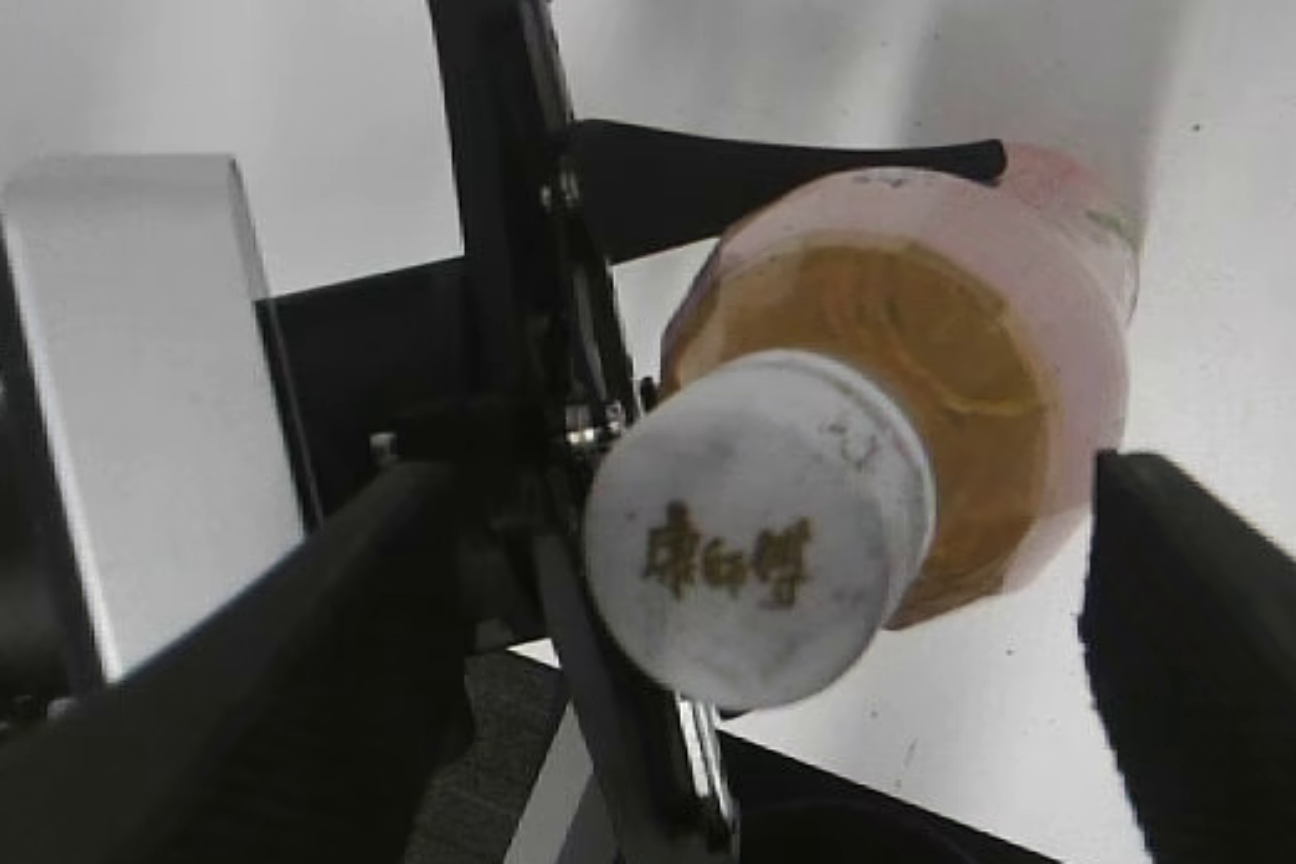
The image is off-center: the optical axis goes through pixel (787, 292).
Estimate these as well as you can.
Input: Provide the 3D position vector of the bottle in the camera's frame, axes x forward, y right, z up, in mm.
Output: 111, -1, -15
